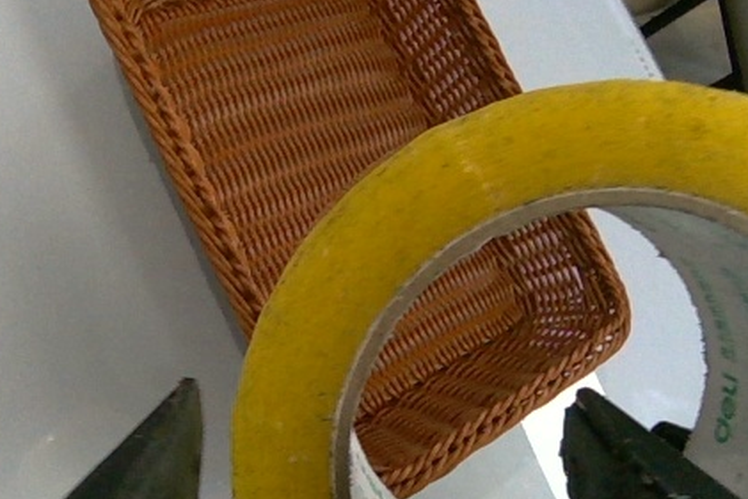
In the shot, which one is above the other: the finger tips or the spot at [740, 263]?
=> the spot at [740, 263]
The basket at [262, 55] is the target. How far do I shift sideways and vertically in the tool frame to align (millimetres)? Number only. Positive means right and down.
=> [-41, 42]
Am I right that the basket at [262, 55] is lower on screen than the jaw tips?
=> no
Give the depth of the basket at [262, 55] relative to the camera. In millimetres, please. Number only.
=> 444
